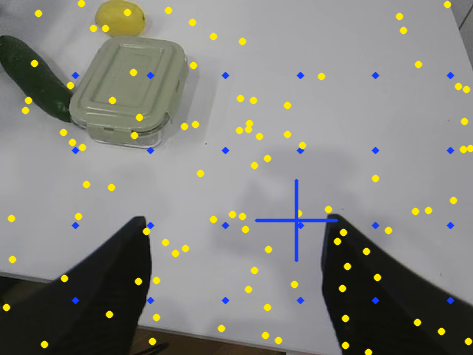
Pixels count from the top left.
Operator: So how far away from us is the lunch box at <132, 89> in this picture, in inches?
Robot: 14.9
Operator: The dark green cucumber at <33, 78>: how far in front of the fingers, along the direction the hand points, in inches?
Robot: 12.6
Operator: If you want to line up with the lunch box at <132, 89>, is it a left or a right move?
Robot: left
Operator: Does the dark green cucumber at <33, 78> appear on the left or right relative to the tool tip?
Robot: left
